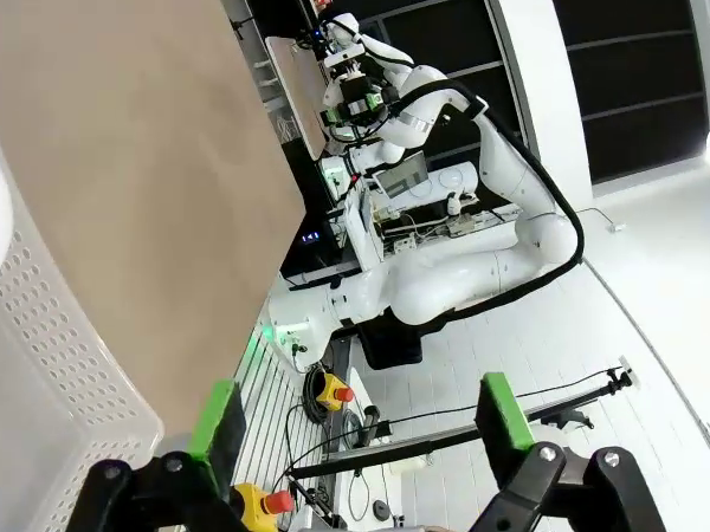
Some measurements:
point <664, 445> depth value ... 1.99 meters.
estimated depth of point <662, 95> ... 4.08 meters.
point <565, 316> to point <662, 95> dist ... 3.40 meters.
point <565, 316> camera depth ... 3.29 meters.
